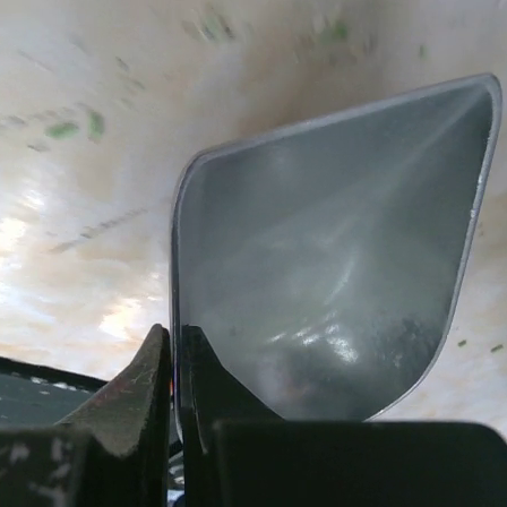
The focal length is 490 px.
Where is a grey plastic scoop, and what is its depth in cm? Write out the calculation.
Pixel: (325, 212)
Opposite edges: (172, 244), (467, 247)
Size in the image = √((467 − 172)² + (247 − 244)²) = 295 px
Physical size ≈ 9.3 cm
Depth = focal length × physical size ÷ size in the image = 490 × 9.3 ÷ 295 = 15.4 cm
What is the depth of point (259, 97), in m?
0.113
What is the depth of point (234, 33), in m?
0.101
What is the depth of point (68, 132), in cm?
11.4
